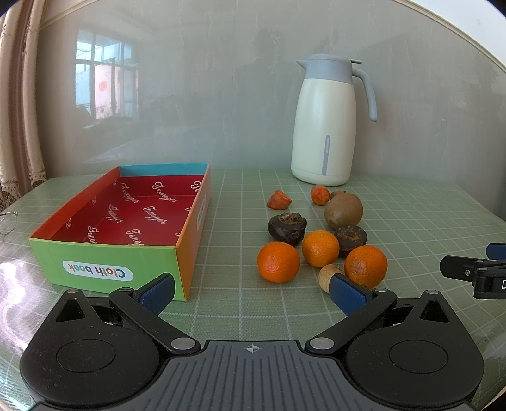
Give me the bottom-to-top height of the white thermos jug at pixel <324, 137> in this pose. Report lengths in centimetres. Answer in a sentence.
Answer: The white thermos jug at pixel <324, 137> rises 24.4 cm from the tabletop.
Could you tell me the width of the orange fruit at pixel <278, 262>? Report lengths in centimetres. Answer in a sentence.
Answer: To grasp the orange fruit at pixel <278, 262>, the gripper must open about 3.8 cm.
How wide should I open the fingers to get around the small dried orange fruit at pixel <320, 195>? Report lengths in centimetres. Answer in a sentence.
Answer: Measured across, the small dried orange fruit at pixel <320, 195> comes to 3.1 cm.
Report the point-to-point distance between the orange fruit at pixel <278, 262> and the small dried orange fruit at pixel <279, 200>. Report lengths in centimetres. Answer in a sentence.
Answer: In the real scene, the orange fruit at pixel <278, 262> and the small dried orange fruit at pixel <279, 200> are separated by 15.9 cm, point to point.
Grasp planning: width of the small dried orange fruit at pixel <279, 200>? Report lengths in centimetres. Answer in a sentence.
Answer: The small dried orange fruit at pixel <279, 200> measures 3.0 cm across.
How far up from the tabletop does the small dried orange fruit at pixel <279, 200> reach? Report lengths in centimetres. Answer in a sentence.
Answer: As it sits, the small dried orange fruit at pixel <279, 200> is 1.9 cm tall.
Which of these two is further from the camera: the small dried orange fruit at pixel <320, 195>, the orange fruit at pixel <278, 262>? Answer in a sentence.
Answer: In terms of distance to the camera, between the small dried orange fruit at pixel <320, 195> and the orange fruit at pixel <278, 262> the larger belongs to the small dried orange fruit.
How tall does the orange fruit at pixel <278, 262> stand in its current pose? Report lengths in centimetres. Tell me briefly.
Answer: The orange fruit at pixel <278, 262> stands 3.3 cm high.
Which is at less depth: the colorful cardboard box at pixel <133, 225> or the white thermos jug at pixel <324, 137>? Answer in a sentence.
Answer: Measured from the camera, the closer of the colorful cardboard box at pixel <133, 225> and the white thermos jug at pixel <324, 137> is the colorful cardboard box.
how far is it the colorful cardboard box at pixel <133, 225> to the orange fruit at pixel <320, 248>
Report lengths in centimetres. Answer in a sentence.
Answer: A string stretched from the colorful cardboard box at pixel <133, 225> to the orange fruit at pixel <320, 248> would measure 23.7 cm.
